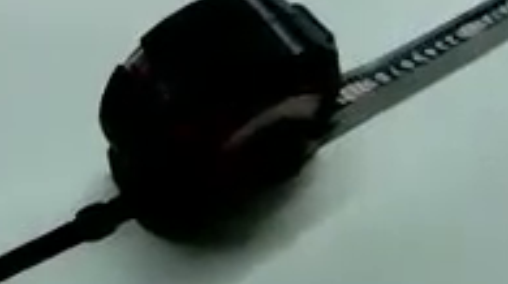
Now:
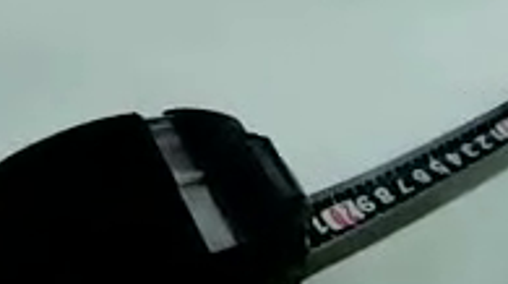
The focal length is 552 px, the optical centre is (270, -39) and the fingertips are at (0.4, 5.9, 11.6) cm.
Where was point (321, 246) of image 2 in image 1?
[343, 112]
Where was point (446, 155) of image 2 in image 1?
[424, 49]
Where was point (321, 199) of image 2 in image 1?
[337, 83]
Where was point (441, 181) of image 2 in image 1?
[424, 66]
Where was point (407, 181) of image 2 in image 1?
[397, 67]
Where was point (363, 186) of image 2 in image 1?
[365, 73]
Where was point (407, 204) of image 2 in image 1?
[401, 82]
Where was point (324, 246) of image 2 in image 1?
[345, 112]
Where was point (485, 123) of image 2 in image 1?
[451, 27]
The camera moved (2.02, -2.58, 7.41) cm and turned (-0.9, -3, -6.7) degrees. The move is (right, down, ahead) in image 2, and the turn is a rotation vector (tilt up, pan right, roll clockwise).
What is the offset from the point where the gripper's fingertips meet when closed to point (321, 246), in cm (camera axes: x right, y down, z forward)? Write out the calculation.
In image 1: (343, 112)
Lens distortion: too large to triangulate
Depth by eye ≈ 16.6 cm
Right of the camera ≈ 1.7 cm
Down from the camera ≈ 9.5 cm
Offset = (right, down, depth) − fingertips = (1.7, 9.5, 16.6) − (0.4, 5.9, 11.6) = (1.3, 3.6, 5.0) cm
Between the fingers? no
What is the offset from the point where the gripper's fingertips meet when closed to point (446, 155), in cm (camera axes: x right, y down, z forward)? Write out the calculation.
In image 1: (424, 49)
Lens distortion: too large to triangulate
Depth by eye ≈ 20.8 cm
Right of the camera ≈ 7.2 cm
Down from the camera ≈ 7.9 cm
Offset = (right, down, depth) − fingertips = (7.2, 7.9, 20.8) − (0.4, 5.9, 11.6) = (6.8, 2.0, 9.2) cm
Between the fingers? no
